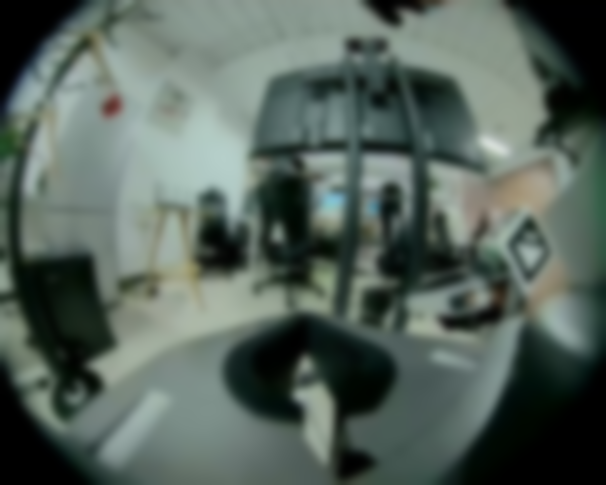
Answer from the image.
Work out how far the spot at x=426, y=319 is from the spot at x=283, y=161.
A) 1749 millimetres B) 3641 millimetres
A
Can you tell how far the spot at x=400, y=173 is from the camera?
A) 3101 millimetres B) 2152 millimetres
B
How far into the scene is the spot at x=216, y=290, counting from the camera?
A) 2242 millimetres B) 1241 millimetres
B
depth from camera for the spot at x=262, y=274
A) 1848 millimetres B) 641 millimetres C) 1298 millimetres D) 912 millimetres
A
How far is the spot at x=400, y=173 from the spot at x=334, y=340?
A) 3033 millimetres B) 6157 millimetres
A
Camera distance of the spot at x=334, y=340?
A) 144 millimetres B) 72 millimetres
B
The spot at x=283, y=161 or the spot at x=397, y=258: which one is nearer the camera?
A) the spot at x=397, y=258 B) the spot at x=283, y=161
B
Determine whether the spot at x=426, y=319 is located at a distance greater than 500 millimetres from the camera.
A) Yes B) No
A
